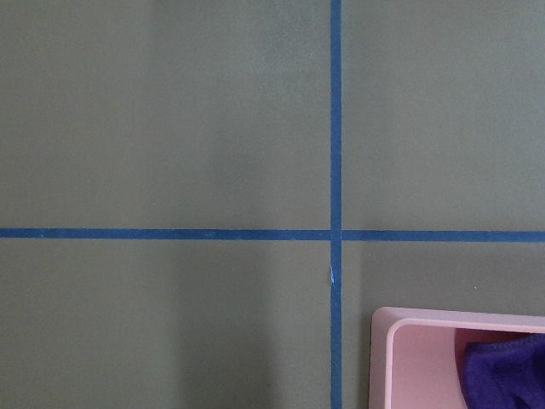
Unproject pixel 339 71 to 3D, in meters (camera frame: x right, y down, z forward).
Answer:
(0.064, -0.129, 0.385)

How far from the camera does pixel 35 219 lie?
1.285 ft

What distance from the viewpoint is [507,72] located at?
14.79 inches

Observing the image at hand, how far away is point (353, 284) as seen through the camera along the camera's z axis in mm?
368

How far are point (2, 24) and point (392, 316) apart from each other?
0.478 metres

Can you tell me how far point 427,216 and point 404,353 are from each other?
126mm

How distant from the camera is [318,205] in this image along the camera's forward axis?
1.233 feet

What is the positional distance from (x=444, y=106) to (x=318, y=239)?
17.5cm

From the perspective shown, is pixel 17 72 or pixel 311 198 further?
pixel 17 72

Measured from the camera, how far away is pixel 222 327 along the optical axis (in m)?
0.372

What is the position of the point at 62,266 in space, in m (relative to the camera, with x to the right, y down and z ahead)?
(-0.207, 0.062, 0.386)

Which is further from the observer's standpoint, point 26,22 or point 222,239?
point 26,22

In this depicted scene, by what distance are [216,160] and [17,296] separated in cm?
23.8

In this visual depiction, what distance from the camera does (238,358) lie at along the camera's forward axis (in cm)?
36.9

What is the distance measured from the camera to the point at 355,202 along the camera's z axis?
0.374m

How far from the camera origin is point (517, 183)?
36.7cm

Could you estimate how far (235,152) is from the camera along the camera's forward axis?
0.385 metres

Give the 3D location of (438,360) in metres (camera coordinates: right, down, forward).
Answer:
(0.148, 0.141, 0.353)

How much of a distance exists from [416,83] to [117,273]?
1.124 ft

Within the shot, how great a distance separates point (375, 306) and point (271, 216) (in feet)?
0.421
